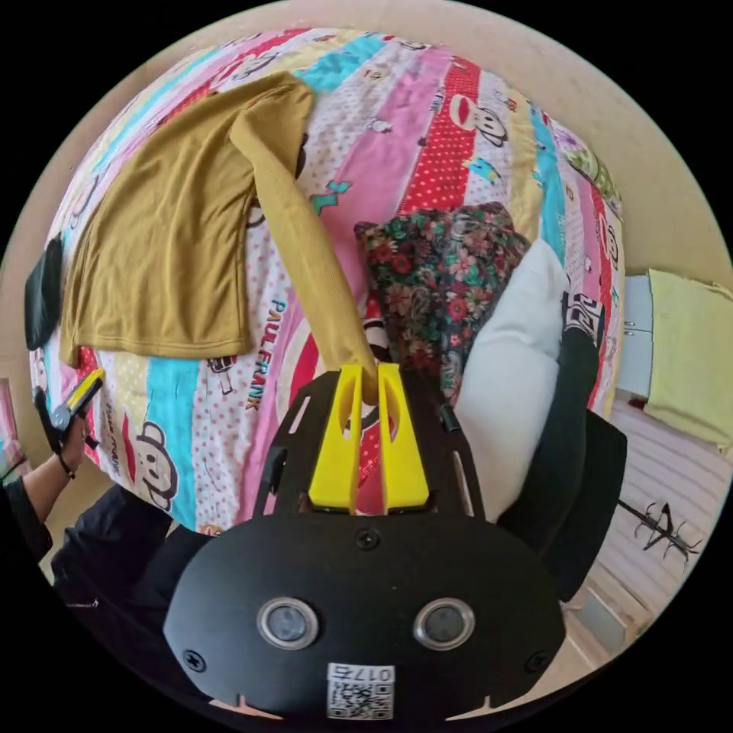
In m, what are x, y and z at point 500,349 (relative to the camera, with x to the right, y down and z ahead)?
(0.150, -0.026, 0.205)

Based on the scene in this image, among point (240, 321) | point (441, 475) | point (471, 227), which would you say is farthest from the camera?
point (240, 321)

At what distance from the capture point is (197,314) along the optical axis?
0.251 m

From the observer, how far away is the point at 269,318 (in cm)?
29.3

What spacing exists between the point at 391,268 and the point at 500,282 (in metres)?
0.142

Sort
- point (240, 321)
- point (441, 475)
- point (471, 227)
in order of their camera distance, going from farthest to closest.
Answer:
point (240, 321) → point (471, 227) → point (441, 475)

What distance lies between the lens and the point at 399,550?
4.1cm

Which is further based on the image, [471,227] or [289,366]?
[289,366]

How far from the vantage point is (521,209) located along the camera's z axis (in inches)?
12.16

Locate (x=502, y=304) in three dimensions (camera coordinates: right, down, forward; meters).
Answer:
(0.168, -0.083, 0.218)

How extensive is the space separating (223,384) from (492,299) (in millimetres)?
397

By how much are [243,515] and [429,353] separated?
17.56 inches

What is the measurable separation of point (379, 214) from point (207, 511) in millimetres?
631

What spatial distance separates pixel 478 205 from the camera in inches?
10.57

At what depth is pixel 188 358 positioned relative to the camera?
264mm

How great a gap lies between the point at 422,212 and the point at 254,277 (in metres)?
0.268

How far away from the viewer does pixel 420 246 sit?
258 mm

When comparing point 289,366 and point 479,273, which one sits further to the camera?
point 289,366

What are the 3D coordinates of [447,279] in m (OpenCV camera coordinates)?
(0.099, -0.112, 0.227)

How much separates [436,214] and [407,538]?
372mm

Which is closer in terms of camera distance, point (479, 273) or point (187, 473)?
point (479, 273)

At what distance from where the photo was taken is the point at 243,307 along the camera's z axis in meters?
0.272

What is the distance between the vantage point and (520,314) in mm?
202
